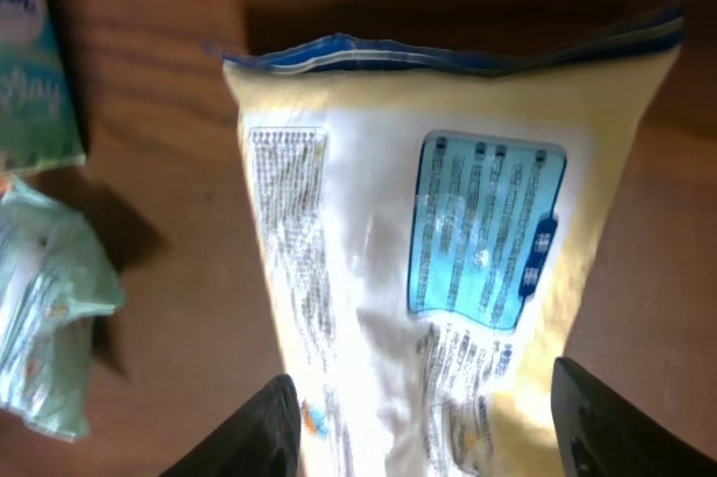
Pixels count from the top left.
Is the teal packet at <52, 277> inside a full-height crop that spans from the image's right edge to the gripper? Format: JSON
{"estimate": "no"}
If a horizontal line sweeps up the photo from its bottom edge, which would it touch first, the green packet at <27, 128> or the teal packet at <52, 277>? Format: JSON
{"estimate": "the teal packet"}
